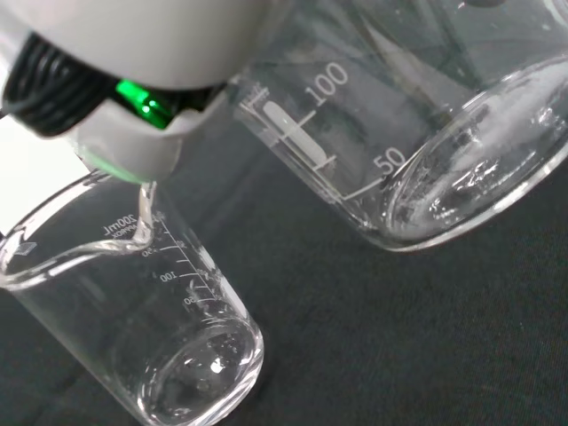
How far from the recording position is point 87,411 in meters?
0.26

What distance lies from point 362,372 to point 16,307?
10.99 inches

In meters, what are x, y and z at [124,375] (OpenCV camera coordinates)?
(-0.063, 0.063, 0.212)

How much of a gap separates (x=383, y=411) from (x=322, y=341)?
0.05 m

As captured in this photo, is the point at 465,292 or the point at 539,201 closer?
the point at 465,292

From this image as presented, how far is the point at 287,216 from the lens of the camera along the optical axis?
32.2 centimetres

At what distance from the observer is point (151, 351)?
21.4 centimetres

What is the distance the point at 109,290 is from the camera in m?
0.19

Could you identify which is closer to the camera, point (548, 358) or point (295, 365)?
point (548, 358)

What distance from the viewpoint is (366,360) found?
0.691 feet

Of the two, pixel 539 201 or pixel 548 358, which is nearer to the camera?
pixel 548 358

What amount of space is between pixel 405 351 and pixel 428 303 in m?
0.03

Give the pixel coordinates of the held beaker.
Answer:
(427,133)

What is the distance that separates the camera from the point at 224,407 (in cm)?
21.9

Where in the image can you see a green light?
[142, 98]

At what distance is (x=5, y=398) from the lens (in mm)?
298

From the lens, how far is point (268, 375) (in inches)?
8.91

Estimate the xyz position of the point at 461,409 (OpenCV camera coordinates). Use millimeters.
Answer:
(57, 64, 178)

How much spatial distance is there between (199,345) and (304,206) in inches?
4.89

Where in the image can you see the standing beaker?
(133,327)
